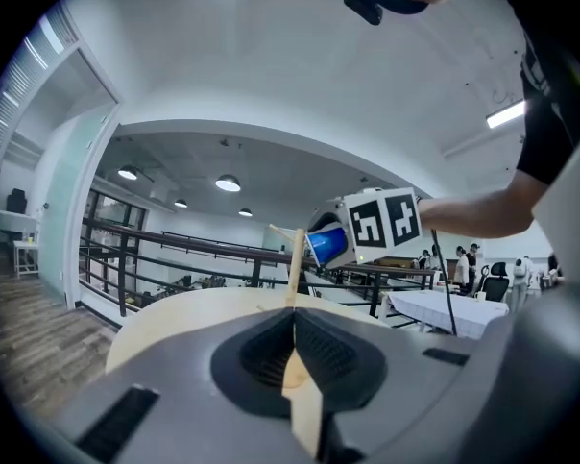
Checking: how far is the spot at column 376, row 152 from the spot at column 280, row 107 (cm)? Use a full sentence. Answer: Taking depth into account, the spot at column 376, row 152 and the spot at column 280, row 107 are 125.6 centimetres apart.
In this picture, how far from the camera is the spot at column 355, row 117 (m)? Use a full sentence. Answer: The depth of the spot at column 355, row 117 is 1.521 metres.
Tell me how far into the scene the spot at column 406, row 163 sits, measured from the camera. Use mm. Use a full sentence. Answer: The estimated depth of the spot at column 406, row 163 from the camera is 1649 millimetres.
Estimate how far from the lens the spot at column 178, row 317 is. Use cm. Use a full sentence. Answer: In camera coordinates, the spot at column 178, row 317 has a depth of 38.4 centimetres.
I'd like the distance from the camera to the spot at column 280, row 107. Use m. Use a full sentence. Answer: Seen from the camera, the spot at column 280, row 107 lies at a depth of 1.309 metres.
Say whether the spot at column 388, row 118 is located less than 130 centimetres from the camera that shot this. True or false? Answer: False
